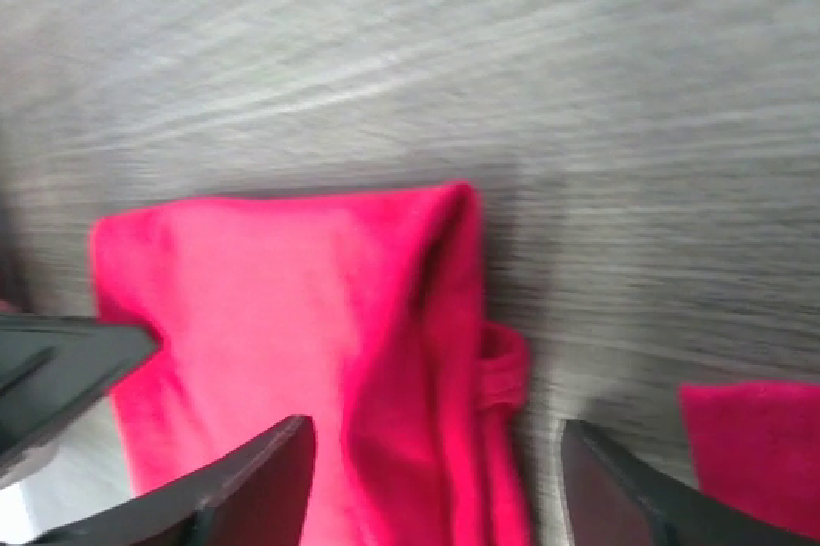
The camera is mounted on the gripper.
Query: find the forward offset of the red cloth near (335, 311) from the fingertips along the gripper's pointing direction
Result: 1.3 inches
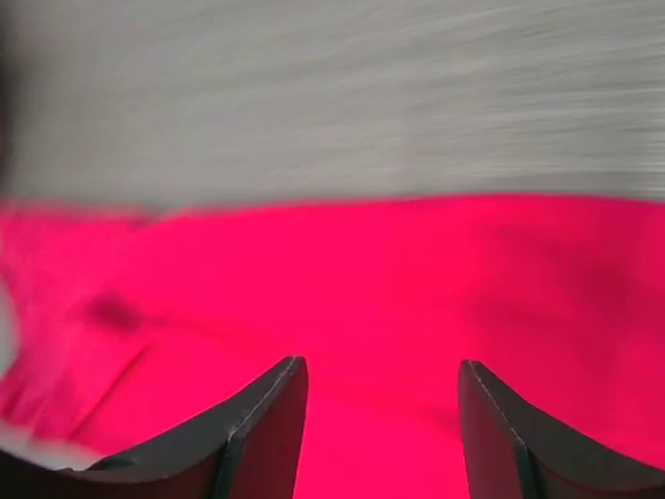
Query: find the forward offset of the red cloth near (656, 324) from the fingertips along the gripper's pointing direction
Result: 1.6 inches
